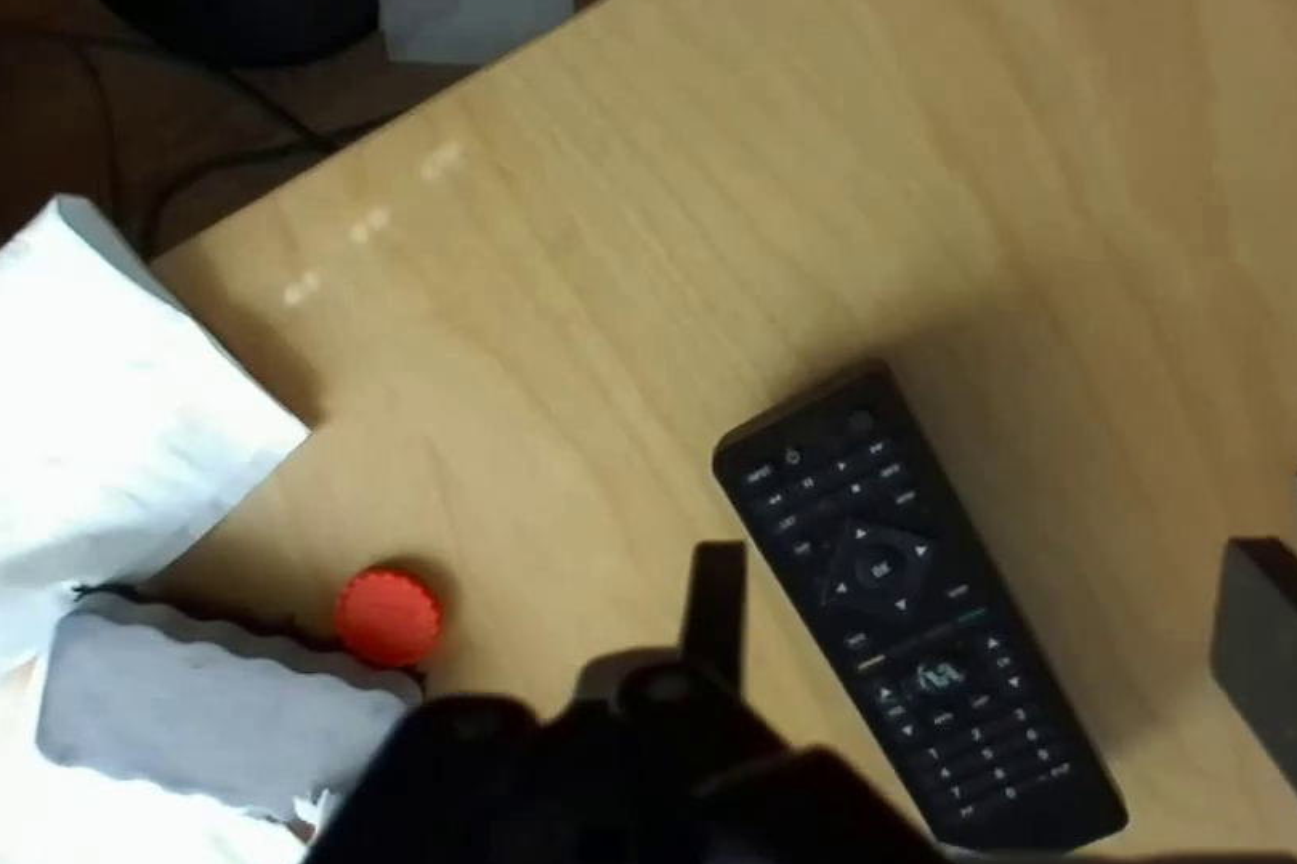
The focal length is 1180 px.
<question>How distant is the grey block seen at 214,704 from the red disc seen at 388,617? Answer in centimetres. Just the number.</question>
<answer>6</answer>
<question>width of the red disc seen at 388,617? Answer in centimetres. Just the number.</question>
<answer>3</answer>
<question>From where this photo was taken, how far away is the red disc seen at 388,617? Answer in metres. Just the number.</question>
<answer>0.36</answer>
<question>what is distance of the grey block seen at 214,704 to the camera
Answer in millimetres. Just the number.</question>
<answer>349</answer>
